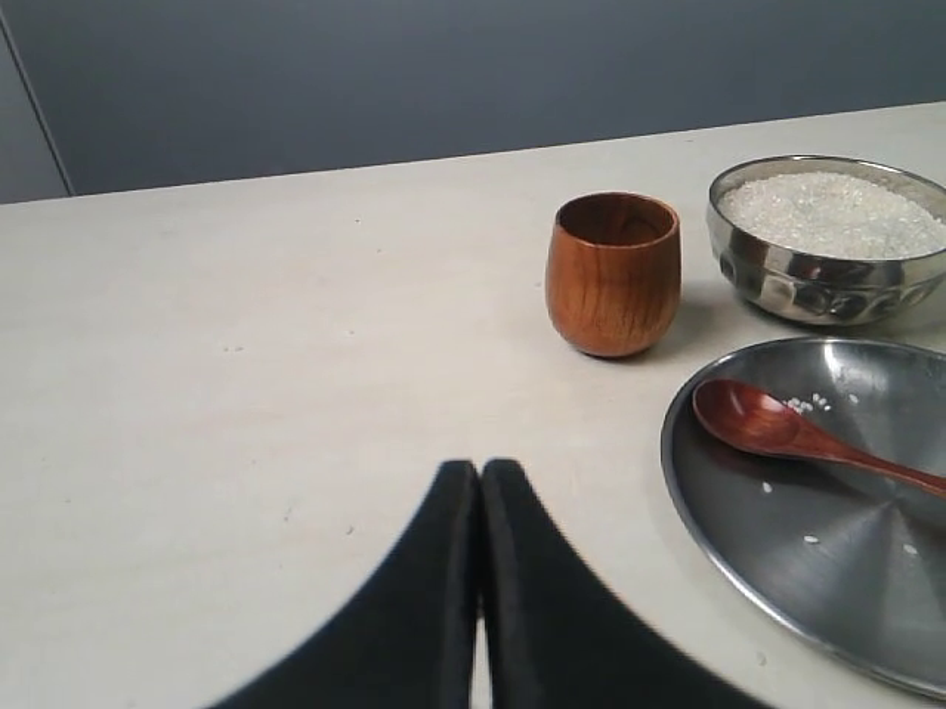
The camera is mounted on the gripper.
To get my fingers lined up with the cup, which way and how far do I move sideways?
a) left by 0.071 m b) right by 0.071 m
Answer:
b)
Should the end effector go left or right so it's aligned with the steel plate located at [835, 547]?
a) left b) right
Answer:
b)
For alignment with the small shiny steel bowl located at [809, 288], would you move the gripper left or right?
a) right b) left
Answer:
a)
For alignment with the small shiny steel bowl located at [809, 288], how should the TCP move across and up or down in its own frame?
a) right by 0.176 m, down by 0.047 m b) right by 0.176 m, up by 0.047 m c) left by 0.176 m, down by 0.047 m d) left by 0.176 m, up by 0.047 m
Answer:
a)
